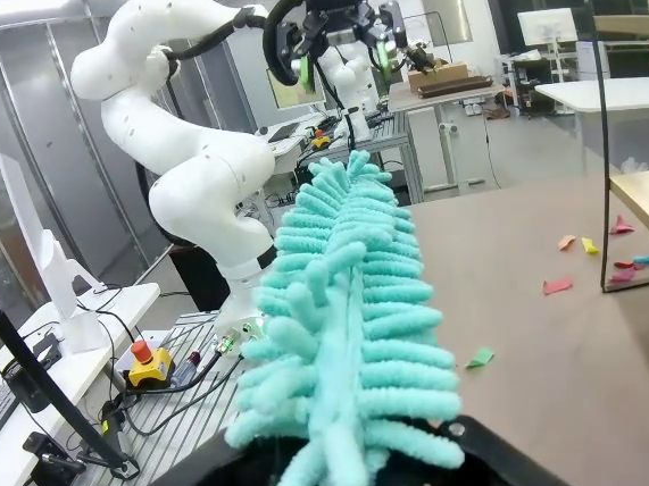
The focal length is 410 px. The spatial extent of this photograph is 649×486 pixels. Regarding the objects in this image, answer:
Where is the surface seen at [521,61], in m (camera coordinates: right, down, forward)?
(2.478, -2.331, 4.435)

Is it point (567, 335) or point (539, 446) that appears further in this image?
point (567, 335)

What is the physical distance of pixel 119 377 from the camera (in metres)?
0.812

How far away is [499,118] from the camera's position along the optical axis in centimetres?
464.0

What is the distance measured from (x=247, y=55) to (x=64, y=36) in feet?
9.768

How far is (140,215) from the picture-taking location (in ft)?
12.052

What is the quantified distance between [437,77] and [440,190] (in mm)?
1223

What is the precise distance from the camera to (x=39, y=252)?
2.362 ft

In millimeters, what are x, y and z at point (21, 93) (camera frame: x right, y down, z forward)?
(-2262, -1146, 2312)

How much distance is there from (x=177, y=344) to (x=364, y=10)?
81.8cm

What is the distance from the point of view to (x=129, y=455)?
1.938 feet

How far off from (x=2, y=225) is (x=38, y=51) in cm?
142.2

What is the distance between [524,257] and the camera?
0.578 m

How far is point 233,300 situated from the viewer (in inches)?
30.37

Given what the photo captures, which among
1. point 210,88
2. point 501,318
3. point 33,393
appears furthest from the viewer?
point 210,88

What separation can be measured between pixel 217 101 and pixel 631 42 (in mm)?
6011

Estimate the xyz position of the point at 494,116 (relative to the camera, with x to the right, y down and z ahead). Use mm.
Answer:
(2198, -1663, 4824)

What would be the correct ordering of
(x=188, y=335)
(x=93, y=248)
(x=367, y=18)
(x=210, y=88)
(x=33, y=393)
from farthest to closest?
(x=210, y=88), (x=93, y=248), (x=188, y=335), (x=33, y=393), (x=367, y=18)

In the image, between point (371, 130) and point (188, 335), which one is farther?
point (371, 130)

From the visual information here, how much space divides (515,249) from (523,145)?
11.366 feet

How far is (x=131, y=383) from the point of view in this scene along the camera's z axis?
2.573ft

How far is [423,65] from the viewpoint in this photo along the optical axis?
2019 mm
